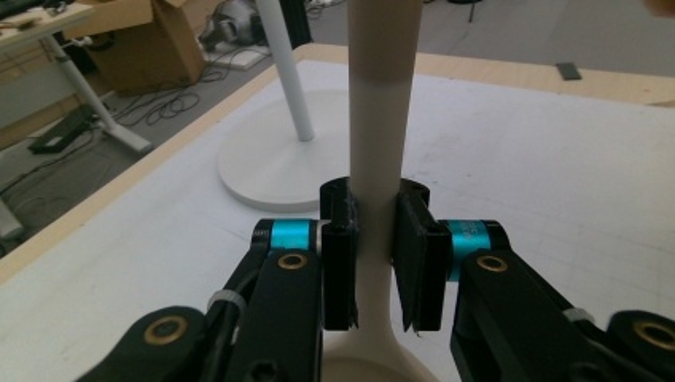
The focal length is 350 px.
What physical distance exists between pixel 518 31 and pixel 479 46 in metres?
0.298

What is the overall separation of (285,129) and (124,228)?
202 millimetres

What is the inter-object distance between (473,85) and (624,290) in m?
0.290

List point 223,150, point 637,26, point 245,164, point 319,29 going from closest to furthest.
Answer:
point 245,164, point 223,150, point 637,26, point 319,29

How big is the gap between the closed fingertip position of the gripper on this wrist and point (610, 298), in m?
0.216

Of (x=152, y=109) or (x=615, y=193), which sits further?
(x=152, y=109)

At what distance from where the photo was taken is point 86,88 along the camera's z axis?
1.616m

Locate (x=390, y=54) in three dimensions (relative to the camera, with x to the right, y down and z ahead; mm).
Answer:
(12, -30, 75)

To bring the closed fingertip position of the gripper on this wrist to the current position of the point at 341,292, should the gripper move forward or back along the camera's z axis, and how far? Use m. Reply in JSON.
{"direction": "back", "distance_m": 0.032}

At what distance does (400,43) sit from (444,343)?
20.8 cm

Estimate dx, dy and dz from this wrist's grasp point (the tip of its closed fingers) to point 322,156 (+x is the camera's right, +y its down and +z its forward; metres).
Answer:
(-0.026, -0.044, 0.252)

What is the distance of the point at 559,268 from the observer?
24.8 centimetres

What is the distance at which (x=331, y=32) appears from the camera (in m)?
2.476

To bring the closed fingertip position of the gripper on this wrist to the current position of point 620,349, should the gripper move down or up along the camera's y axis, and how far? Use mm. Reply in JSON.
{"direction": "down", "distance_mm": 18}

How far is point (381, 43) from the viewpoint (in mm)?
73

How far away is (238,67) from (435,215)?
220.7cm

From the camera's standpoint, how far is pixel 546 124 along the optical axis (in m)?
0.363

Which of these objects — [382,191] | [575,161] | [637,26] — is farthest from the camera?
[637,26]

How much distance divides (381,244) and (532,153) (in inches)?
11.74

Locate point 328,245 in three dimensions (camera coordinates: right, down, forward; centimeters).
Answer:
(-0.2, 1.2, 7.8)

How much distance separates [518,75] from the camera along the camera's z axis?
0.465m

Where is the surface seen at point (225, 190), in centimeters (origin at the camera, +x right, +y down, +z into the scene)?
(-12.0, -0.1, 37.0)

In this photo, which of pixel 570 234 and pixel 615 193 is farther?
pixel 615 193

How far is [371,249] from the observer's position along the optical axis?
0.102 metres

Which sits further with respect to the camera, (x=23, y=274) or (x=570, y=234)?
(x=23, y=274)

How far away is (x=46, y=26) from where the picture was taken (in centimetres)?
113.5

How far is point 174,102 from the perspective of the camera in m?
2.040
